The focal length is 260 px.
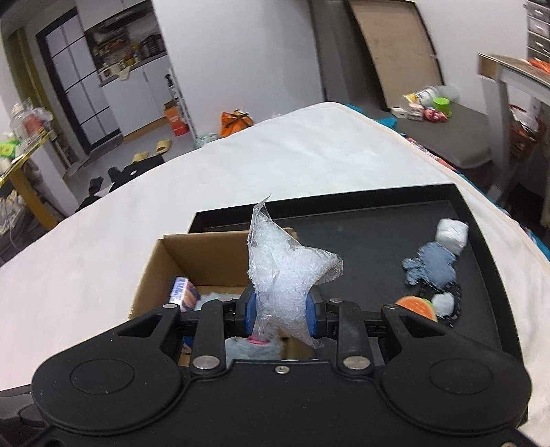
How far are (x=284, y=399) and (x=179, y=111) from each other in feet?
6.576

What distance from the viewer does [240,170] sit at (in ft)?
1.571

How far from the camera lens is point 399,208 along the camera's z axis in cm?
32.2

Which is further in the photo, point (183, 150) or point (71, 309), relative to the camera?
point (183, 150)

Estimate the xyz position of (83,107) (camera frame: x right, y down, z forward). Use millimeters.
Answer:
(-2159, -1298, 1938)

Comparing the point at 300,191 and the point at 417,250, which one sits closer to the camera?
the point at 417,250

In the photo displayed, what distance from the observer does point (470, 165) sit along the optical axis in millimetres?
402

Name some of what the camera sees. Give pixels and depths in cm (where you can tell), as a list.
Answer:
- small blue packet (182,292): 22.8 cm
- black tray (361,237): 30.6 cm
- brown box (179,264): 25.9 cm
- burger toy (417,306)
- fluffy gray toy (248,347): 18.6 cm

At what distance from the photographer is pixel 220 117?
1.313m

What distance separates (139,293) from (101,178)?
1935mm

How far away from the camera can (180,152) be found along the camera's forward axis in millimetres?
1543

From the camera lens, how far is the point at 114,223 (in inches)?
17.96

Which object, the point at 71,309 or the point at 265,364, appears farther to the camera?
the point at 71,309

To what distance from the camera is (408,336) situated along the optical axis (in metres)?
0.064

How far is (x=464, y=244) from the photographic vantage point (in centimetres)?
24.5

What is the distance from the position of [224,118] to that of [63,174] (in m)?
2.145

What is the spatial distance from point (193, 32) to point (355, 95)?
954 millimetres

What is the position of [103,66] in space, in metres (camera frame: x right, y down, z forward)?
(-1.794, -1.617, 1.723)
